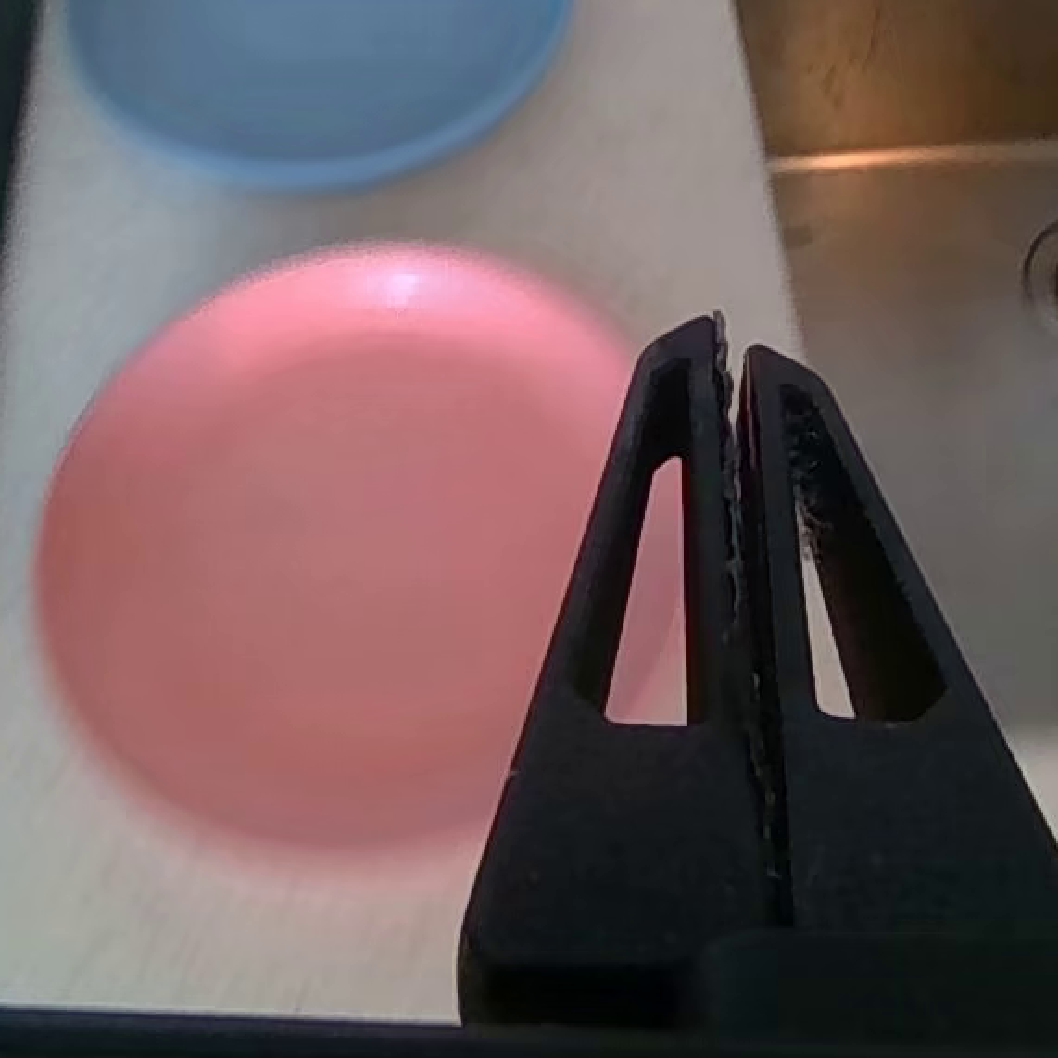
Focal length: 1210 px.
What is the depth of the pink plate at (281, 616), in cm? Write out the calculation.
Physical size ~ 19.6 cm
Opposite edges: (209, 841), (402, 245)
Apparent size = sqrt((402 - 209)**2 + (841 - 245)**2) = 626 px
Distance from the camera = focal length * physical size / apparent size = 1210 * 19.6 / 626 = 37.9 cm
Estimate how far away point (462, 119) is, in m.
0.443
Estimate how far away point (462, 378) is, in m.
0.413
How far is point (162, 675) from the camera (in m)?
0.362
